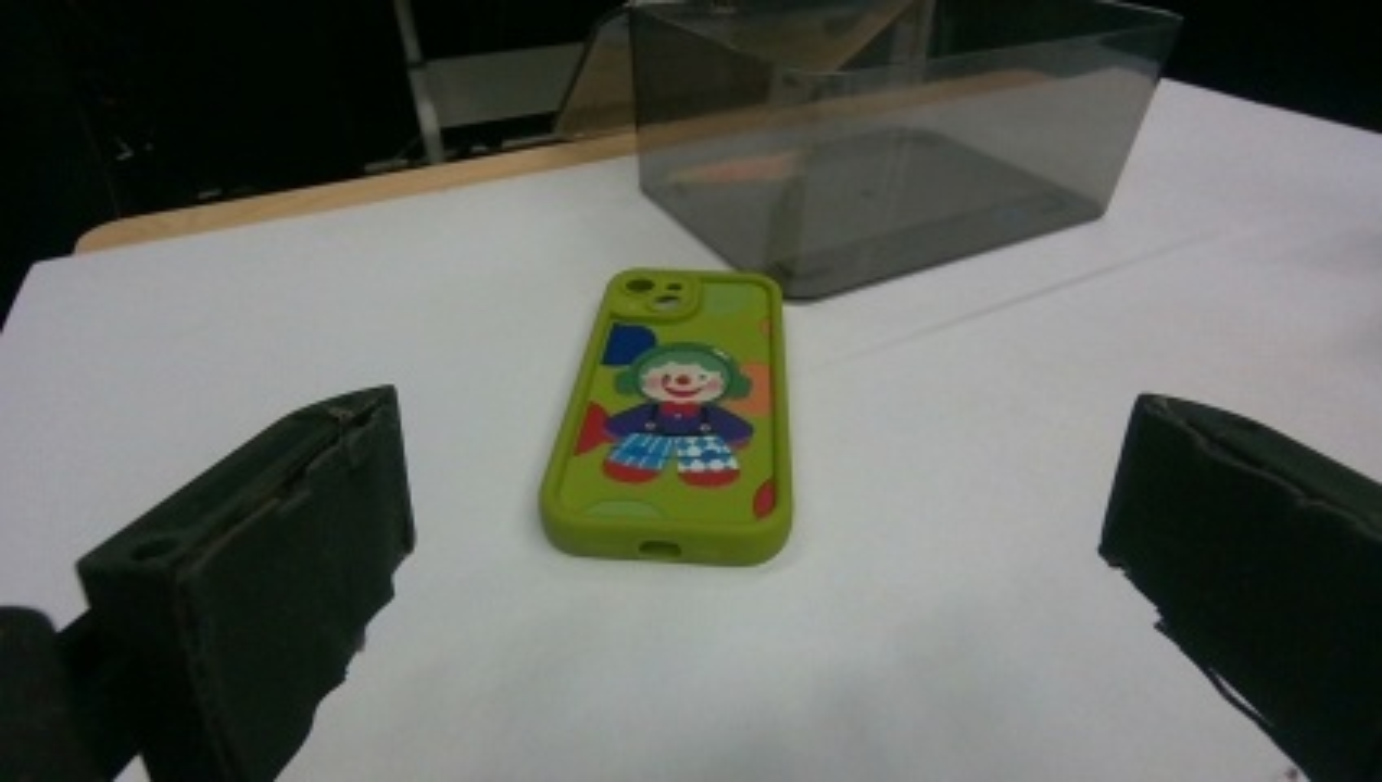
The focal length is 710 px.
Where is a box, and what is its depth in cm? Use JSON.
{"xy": [881, 138], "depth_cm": 28.2}
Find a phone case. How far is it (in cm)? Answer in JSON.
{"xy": [669, 467], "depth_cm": 22.1}
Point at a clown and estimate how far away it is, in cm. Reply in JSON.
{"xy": [682, 376], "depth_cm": 25.8}
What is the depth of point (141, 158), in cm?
149.8
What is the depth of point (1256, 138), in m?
0.496
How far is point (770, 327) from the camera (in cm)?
28.2
